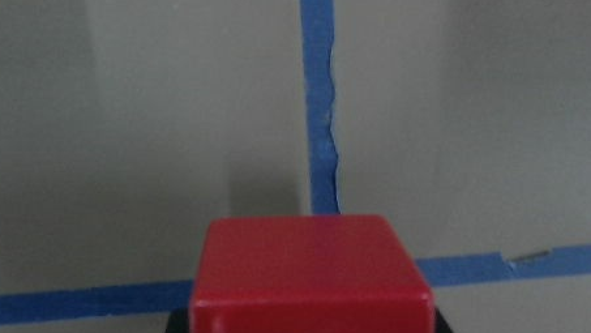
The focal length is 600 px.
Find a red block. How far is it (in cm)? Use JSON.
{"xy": [313, 308], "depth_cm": 12.1}
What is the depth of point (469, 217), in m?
0.189
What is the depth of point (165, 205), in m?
0.186
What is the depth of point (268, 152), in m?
0.185
